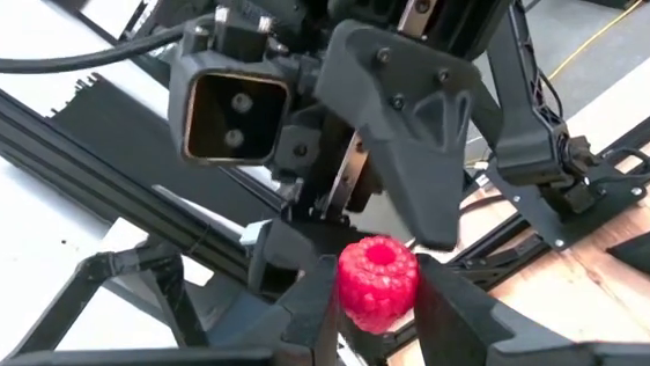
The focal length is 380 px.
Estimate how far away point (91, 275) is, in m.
0.486
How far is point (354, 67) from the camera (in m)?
0.126
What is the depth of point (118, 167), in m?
0.375
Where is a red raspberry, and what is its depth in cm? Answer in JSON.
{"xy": [376, 283], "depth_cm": 9.5}
